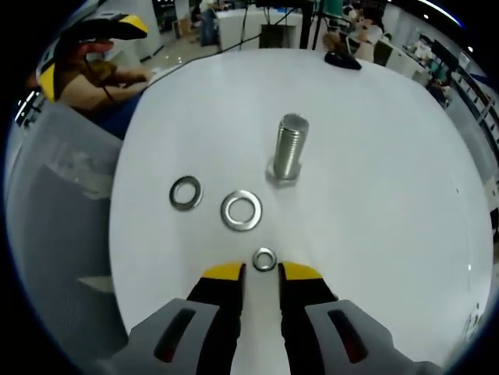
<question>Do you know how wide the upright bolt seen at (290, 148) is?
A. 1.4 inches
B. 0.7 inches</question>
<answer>B.</answer>
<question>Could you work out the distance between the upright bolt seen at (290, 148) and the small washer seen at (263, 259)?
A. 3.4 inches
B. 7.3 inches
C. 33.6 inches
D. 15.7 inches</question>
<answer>A.</answer>
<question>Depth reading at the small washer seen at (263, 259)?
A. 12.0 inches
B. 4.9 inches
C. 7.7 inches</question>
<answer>B.</answer>
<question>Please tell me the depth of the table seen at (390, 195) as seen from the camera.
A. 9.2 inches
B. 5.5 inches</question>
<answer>B.</answer>
